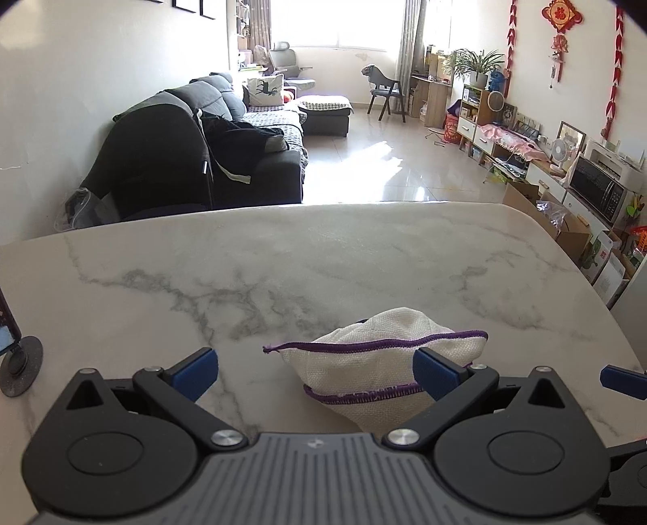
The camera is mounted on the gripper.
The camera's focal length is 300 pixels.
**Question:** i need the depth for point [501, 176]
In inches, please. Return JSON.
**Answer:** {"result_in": 91.2}

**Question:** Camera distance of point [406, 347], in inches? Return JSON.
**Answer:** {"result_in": 6.9}

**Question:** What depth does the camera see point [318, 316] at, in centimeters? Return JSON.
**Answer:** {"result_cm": 27.3}

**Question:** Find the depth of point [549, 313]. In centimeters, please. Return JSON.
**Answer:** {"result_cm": 26.7}

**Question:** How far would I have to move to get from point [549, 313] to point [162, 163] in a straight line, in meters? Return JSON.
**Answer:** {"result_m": 1.042}

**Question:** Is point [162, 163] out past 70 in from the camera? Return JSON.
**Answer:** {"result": false}

